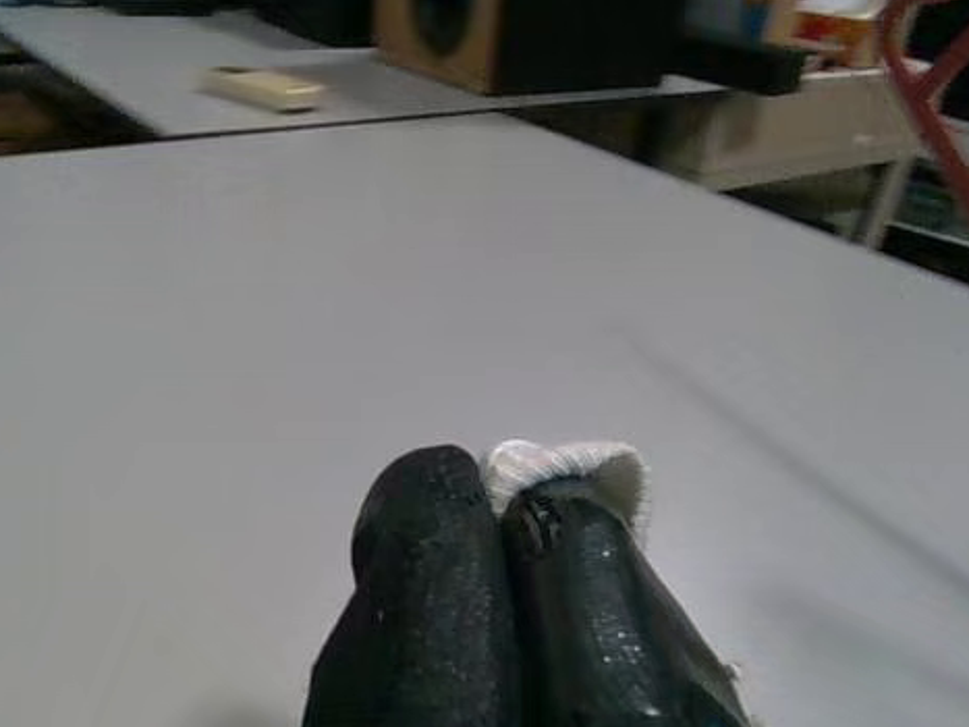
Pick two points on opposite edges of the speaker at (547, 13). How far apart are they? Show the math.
Actual size ≈ 32.4 cm
Edge pixels: (374, 13), (681, 13)
Size in the image = 681 − 374 = 307 px
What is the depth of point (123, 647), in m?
0.225
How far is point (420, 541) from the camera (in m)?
0.073
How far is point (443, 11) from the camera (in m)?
0.838
